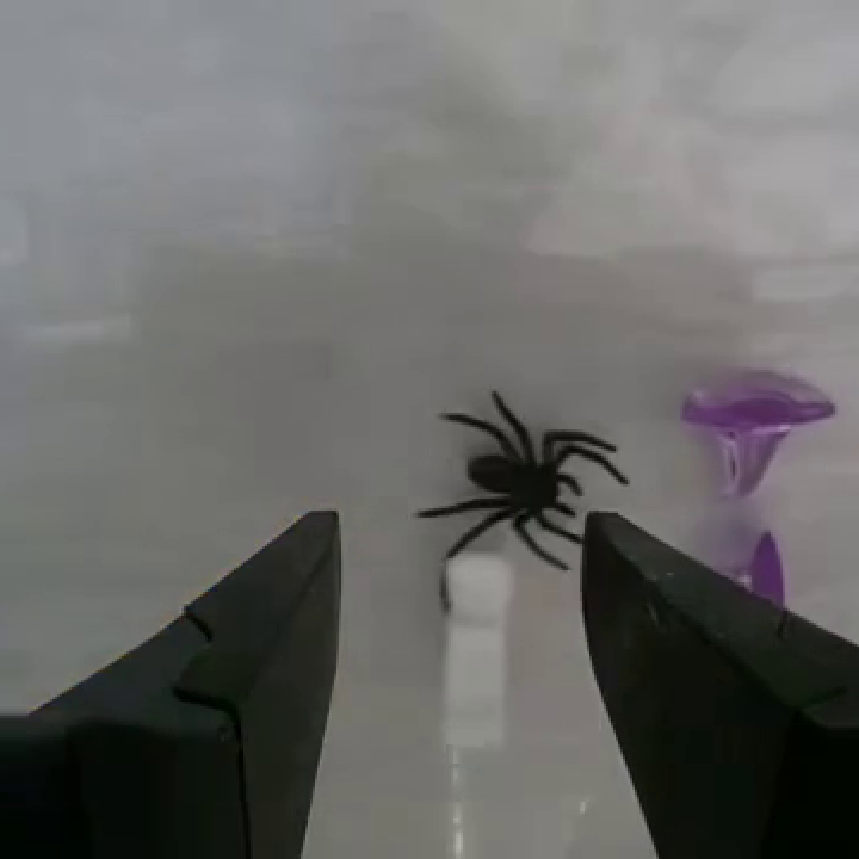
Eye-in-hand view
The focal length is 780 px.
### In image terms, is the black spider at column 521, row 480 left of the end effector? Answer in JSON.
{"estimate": false}

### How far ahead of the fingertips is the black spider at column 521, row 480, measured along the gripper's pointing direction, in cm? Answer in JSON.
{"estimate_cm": 3.1}

